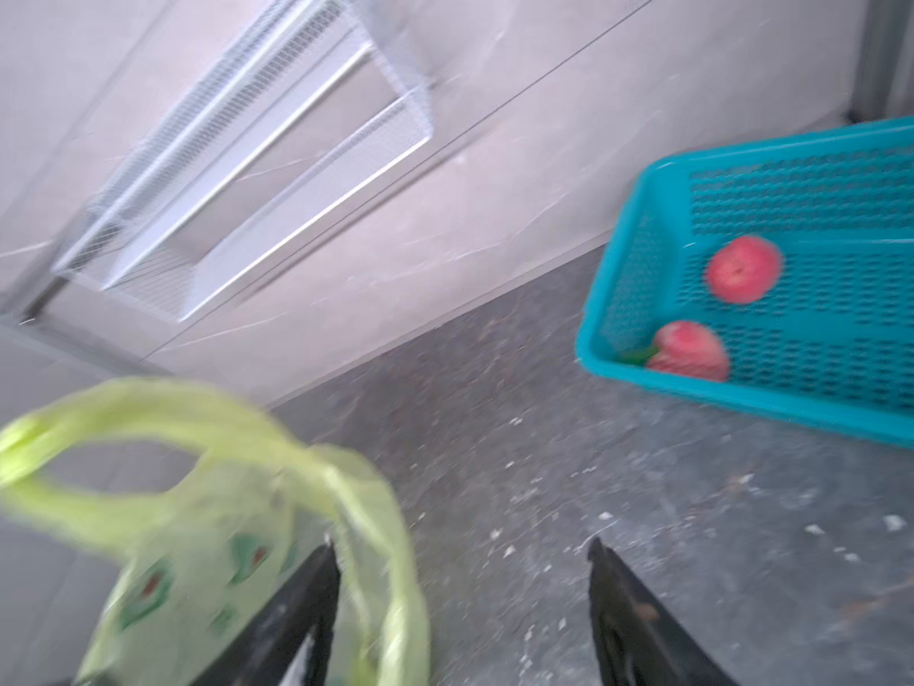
the teal basket at column 885, row 346 distance (gripper tips): 43.9 centimetres.
